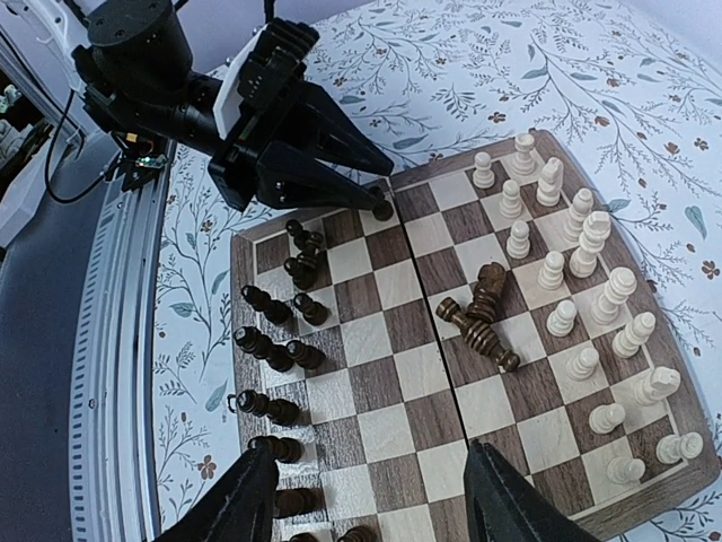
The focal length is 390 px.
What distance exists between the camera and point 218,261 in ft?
1.143

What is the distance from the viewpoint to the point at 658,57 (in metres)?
0.323

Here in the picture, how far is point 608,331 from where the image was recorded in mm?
196

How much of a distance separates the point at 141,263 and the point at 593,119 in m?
0.497

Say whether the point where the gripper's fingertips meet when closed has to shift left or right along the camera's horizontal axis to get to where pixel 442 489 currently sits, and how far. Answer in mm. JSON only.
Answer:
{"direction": "right", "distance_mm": 42}

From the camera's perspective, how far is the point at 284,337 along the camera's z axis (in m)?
0.260

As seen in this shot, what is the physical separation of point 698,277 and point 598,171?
0.400ft

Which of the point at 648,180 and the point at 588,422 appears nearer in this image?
the point at 588,422

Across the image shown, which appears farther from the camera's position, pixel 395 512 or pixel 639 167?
pixel 639 167

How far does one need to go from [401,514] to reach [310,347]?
116 mm

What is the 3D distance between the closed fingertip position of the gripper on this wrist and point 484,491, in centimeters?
3.2

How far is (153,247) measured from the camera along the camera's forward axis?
0.391 meters

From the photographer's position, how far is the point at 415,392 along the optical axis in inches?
8.49

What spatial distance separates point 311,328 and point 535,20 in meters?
0.484

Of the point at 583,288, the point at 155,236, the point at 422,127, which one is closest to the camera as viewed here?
the point at 583,288

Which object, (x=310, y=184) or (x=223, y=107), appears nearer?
(x=223, y=107)

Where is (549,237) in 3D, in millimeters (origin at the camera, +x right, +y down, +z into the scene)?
(125, -21, 237)

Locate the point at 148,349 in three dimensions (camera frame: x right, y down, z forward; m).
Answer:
(-0.204, 0.077, 0.323)

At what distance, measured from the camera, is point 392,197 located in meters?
0.291

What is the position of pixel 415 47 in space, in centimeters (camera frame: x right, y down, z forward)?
(6.8, -28.3, 43.7)

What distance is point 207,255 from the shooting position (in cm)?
35.7

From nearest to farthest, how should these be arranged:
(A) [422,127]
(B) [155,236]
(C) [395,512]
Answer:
(C) [395,512], (A) [422,127], (B) [155,236]

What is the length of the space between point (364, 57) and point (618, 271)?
0.423 meters

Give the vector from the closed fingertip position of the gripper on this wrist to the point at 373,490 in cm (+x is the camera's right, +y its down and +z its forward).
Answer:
(0.5, 7.4, 10.0)

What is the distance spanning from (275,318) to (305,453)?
0.308 ft

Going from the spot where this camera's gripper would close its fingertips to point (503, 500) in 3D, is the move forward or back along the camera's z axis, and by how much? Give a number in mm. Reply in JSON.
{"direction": "back", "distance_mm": 28}

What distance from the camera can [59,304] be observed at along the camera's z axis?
1.332ft
